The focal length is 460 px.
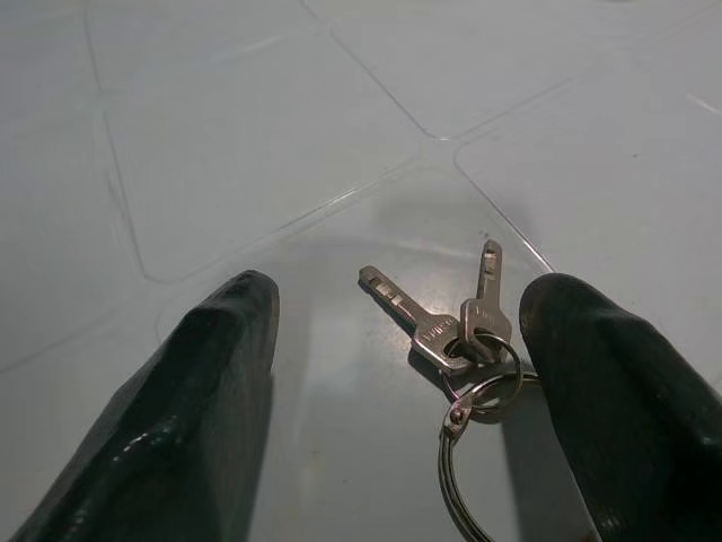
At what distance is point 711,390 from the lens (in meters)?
0.061

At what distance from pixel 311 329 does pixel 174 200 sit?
0.068 m

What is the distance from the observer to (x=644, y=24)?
0.220 meters

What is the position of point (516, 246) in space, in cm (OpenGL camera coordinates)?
(4.7, 0.5, -13.5)

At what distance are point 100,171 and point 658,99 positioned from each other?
0.212 m

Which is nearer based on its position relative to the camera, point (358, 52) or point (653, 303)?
point (653, 303)

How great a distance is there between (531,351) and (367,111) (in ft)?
0.395

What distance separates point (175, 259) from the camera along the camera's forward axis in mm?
137

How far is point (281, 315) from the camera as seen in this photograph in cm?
12.5

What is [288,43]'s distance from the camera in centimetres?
21.9

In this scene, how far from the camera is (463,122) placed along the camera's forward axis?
0.174 m

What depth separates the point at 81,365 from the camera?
117mm

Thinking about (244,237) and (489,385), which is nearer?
(489,385)

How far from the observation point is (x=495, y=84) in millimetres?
191

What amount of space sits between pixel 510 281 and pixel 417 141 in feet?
0.219

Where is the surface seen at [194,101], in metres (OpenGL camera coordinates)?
(-0.066, 0.067, -0.189)

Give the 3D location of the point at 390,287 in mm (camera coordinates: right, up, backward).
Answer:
(9, -6, -128)

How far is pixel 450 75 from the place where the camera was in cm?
19.6

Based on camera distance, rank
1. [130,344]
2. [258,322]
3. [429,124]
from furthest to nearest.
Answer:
[429,124] > [130,344] > [258,322]

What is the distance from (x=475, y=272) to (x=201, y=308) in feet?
0.260

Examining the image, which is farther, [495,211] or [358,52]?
[358,52]

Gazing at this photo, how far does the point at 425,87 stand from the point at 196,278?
12.2 centimetres

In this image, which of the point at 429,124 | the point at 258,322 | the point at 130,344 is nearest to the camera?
the point at 258,322
